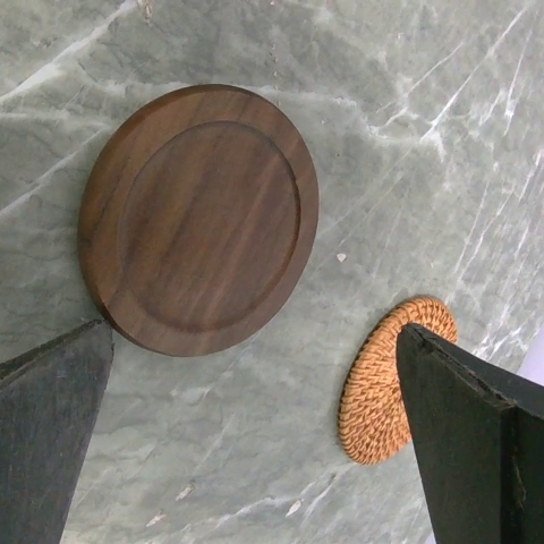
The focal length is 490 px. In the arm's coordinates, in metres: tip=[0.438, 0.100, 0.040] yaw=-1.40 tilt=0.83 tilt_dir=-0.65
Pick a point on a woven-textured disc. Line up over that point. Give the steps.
Woven-textured disc: at (374, 427)
Going straight down, the gripper lands at: (209, 305)
Error right in the picture: about 0.102 m
Error up in the picture: about -0.103 m
Picture right, in the arm's axes = (cos(yaw), sin(yaw)) = (cos(-1.40), sin(-1.40)) = (0.170, -0.985)
Picture up, in the arm's axes = (-sin(yaw), cos(yaw)) = (0.985, 0.170)
Move = error right * picture right + error up * picture up = 0.102 * (0.170, -0.985) + (-0.103) * (0.985, 0.170) = (-0.084, -0.118) m
Target = tip + move = (0.438, 0.100) + (-0.084, -0.118) = (0.354, -0.018) m
Length of the move = sqrt((-0.084)^2 + (-0.118)^2) = 0.145 m
Already lined up (within 0.02 m)? 0.145 >= 0.02, so no
